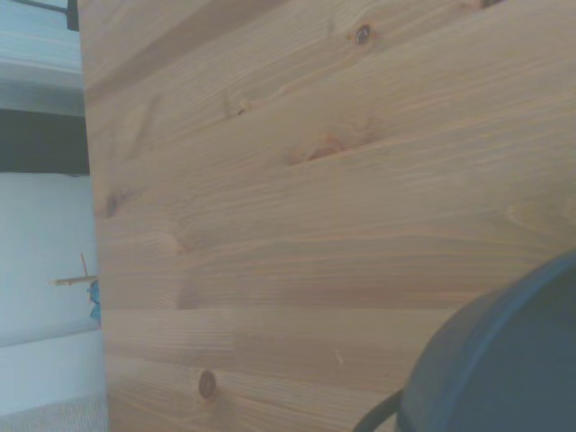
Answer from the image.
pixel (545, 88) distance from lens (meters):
0.23
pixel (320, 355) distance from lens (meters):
0.34
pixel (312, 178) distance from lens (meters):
0.34
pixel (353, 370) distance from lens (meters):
0.32
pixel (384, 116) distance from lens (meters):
0.29
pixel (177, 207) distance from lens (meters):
0.45
